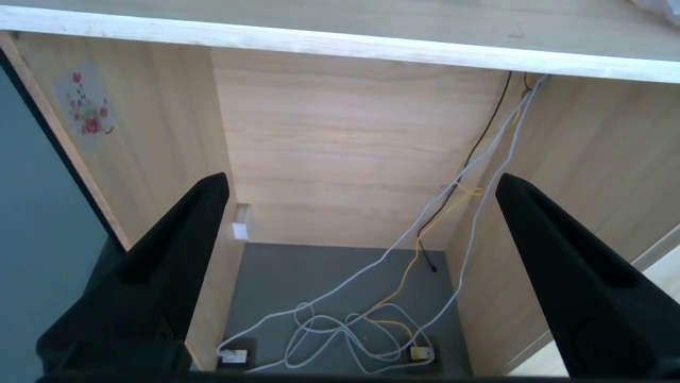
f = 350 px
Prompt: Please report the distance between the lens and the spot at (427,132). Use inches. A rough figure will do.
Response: Approx. 37 inches

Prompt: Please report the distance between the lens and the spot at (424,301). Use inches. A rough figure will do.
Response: Approx. 47 inches

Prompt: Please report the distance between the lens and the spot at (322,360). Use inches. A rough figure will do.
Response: Approx. 42 inches

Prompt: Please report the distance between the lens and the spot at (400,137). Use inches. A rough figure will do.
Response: Approx. 38 inches

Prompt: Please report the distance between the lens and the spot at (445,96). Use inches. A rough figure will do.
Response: Approx. 34 inches

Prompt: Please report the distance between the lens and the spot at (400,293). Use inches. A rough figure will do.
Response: Approx. 47 inches

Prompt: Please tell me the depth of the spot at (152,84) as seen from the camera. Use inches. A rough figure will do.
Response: Approx. 21 inches

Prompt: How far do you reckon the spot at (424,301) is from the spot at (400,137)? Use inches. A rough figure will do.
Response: Approx. 22 inches

